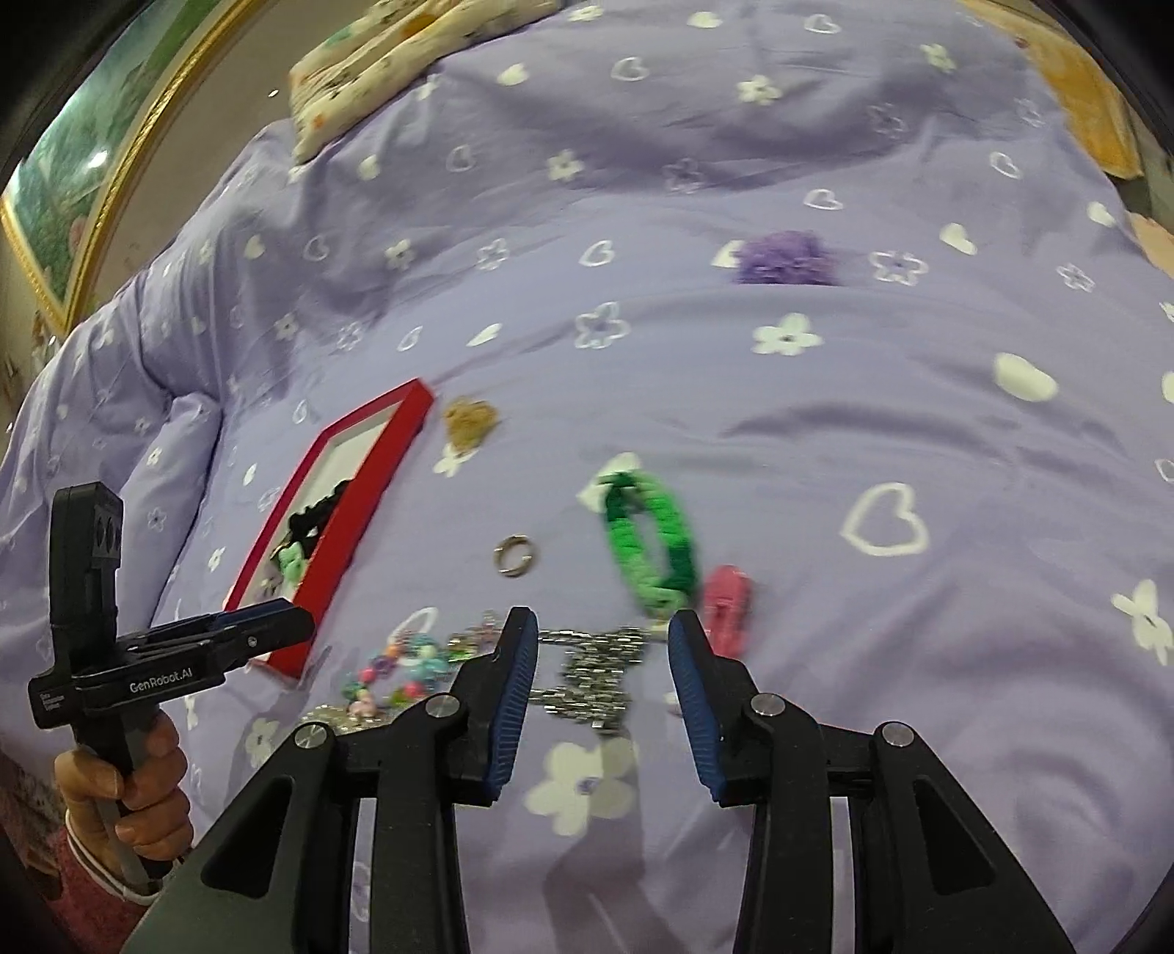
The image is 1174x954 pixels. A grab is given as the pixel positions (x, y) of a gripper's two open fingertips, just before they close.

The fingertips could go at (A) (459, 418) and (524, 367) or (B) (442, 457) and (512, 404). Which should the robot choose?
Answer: B

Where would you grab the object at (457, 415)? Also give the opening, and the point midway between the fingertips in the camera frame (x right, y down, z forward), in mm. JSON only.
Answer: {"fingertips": [[432, 459], [516, 390]], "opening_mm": 84, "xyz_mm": [-94, -61, 334]}

